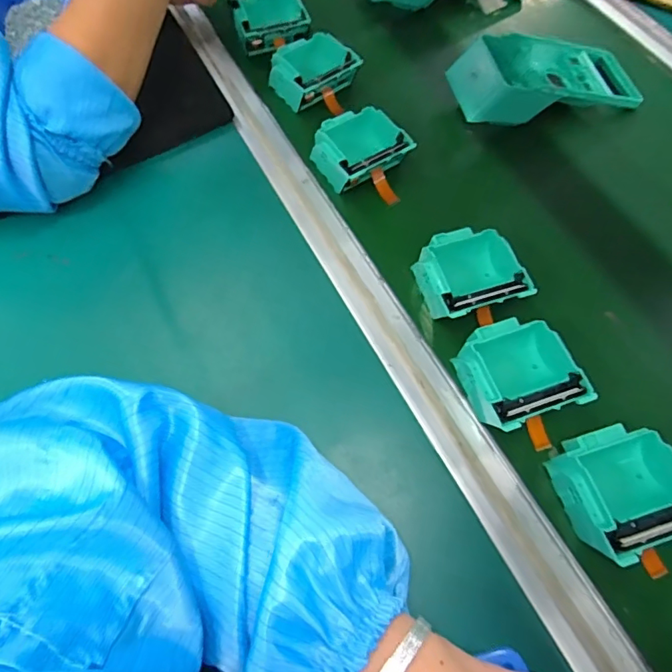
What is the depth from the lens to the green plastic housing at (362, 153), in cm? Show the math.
Edge pixels: (320, 174), (406, 131)
Actual span across the line of sight ≈ 9.1 cm
Span in pixels = sqrt((406 - 320)^2 + (174 - 131)^2) = 96 px
Focal length ≈ 500 px
Distance from the camera = focal length * actual span / span in pixels = 500 * 9.1 / 96 = 47.4 cm
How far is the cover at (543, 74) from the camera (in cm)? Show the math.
Edge pixels: (449, 86), (629, 76)
Actual span across the line of sight ≈ 18.3 cm
Span in pixels = sqrt((629 - 449)^2 + (86 - 76)^2) = 180 px
Distance from the camera = focal length * actual span / span in pixels = 500 * 18.3 / 180 = 50.8 cm
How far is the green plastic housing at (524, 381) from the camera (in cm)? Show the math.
Edge pixels: (464, 391), (569, 352)
Actual span across the line of sight ≈ 8.3 cm
Span in pixels = sqrt((569 - 464)^2 + (391 - 352)^2) = 112 px
Distance from the camera = focal length * actual span / span in pixels = 500 * 8.3 / 112 = 37.1 cm
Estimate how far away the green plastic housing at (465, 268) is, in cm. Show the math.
Edge pixels: (416, 286), (516, 256)
Actual span across the line of sight ≈ 8.6 cm
Span in pixels = sqrt((516 - 416)^2 + (286 - 256)^2) = 104 px
Distance from the camera = focal length * actual span / span in pixels = 500 * 8.6 / 104 = 41.3 cm
